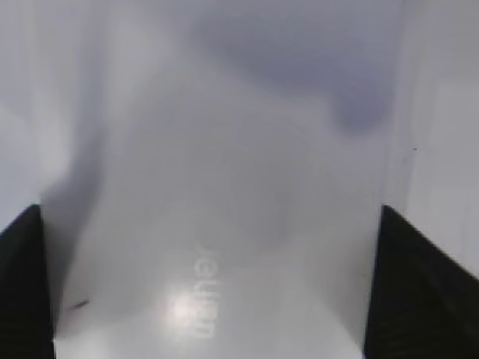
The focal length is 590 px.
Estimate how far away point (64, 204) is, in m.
0.104
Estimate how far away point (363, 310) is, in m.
0.110
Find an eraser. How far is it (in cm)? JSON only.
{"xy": [234, 115], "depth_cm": 9.8}
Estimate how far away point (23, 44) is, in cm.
19.1
